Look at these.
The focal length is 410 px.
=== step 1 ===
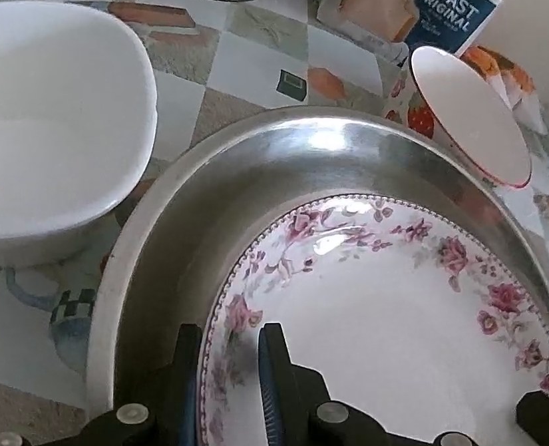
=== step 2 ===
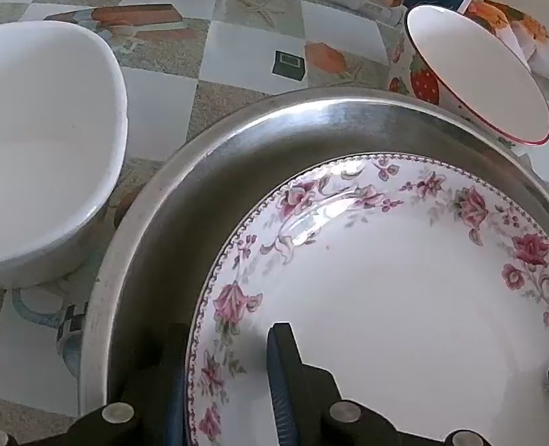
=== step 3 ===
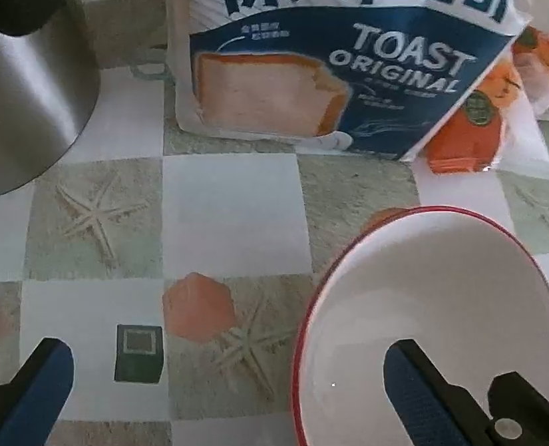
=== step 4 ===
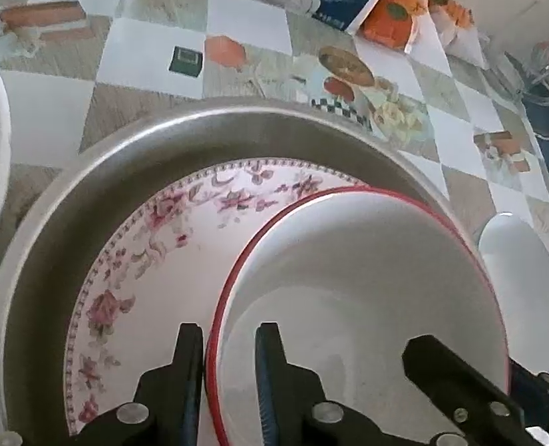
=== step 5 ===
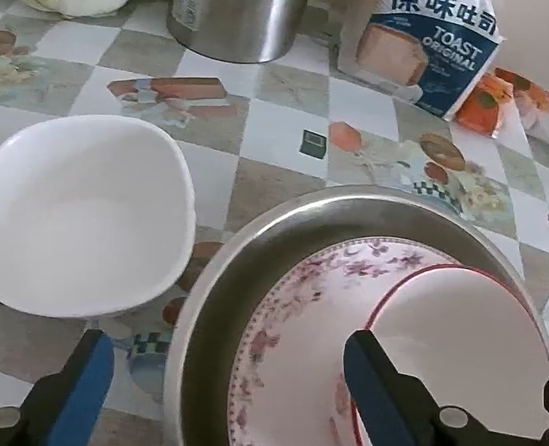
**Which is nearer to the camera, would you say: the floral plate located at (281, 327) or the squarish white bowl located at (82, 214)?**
the floral plate

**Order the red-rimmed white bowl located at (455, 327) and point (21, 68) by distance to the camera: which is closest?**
the red-rimmed white bowl located at (455, 327)

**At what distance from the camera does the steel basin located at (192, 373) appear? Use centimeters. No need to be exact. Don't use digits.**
sixteen centimetres

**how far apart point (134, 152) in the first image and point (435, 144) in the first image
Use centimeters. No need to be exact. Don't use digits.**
fifteen centimetres

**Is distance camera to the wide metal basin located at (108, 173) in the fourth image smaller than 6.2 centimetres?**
no

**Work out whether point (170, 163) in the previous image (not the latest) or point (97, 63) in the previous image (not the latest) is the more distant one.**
point (97, 63) in the previous image (not the latest)

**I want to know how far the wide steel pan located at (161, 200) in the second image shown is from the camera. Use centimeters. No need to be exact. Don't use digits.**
twelve centimetres

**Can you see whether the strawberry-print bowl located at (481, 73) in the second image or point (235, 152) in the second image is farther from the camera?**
the strawberry-print bowl located at (481, 73) in the second image

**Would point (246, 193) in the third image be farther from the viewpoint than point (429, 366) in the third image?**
yes

